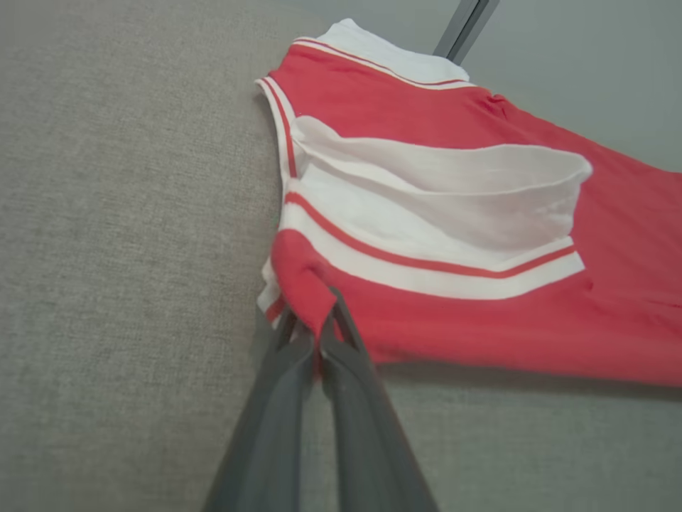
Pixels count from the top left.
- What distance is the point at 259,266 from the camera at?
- approximately 0.145 m
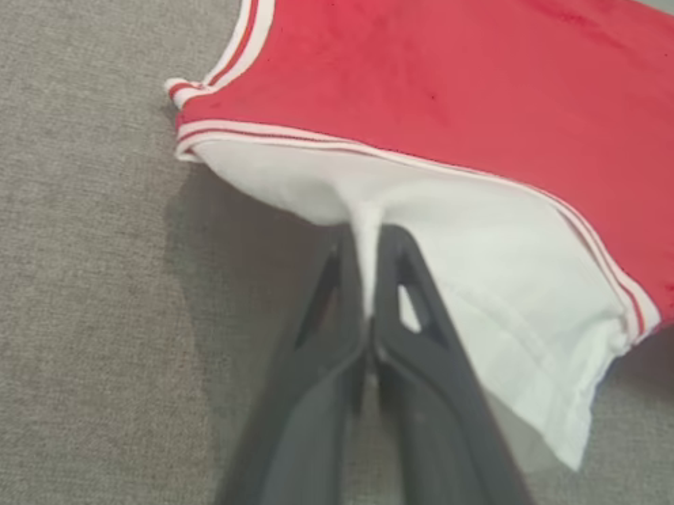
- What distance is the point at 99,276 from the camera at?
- approximately 0.220 m
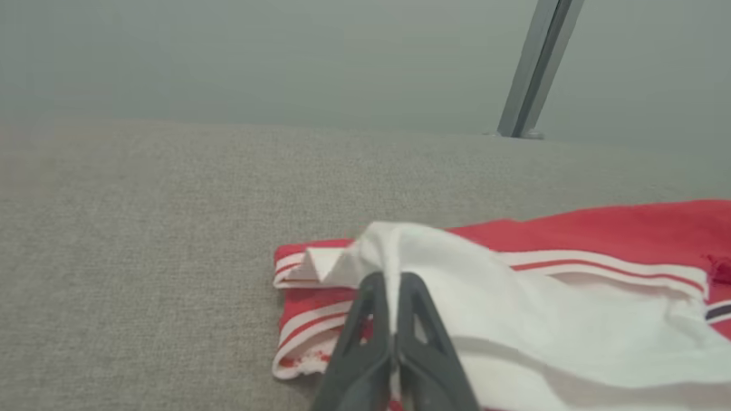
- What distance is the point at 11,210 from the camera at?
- approximately 0.225 m
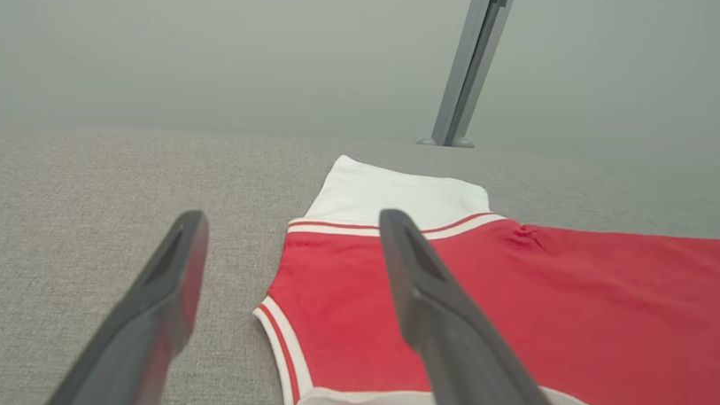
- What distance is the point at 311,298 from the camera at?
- approximately 0.250 m
